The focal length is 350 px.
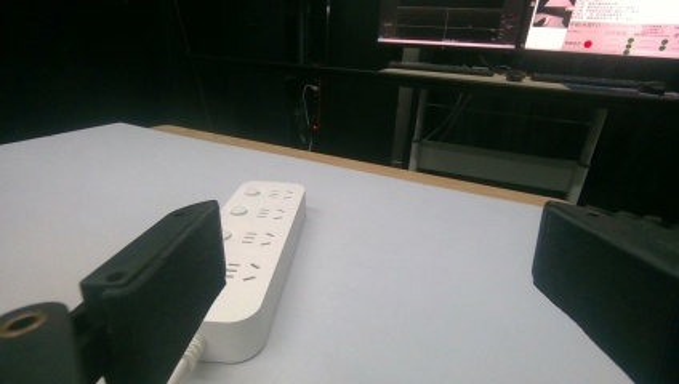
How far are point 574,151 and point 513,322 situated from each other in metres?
2.045

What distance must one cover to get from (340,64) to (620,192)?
1844mm

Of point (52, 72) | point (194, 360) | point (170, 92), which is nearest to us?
point (194, 360)

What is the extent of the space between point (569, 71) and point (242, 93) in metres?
1.540

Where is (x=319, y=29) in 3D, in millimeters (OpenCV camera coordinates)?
(-125, -1041, 2226)

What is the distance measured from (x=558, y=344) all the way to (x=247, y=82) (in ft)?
5.686

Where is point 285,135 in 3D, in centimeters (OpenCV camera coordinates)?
(-27.4, -29.2, 180.1)

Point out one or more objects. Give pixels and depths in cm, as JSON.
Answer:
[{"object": "power strip", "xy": [255, 255], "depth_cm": 25.3}]

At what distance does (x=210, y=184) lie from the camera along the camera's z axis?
43.7cm

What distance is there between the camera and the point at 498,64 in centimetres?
165.4

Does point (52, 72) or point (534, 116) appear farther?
point (534, 116)

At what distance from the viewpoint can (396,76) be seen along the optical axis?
1.213 metres

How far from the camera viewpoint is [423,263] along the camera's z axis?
308mm

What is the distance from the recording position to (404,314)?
0.246 meters

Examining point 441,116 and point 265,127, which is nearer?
point 265,127

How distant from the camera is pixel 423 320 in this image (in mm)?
241

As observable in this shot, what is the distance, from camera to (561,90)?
3.521 ft

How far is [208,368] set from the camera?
0.196 metres
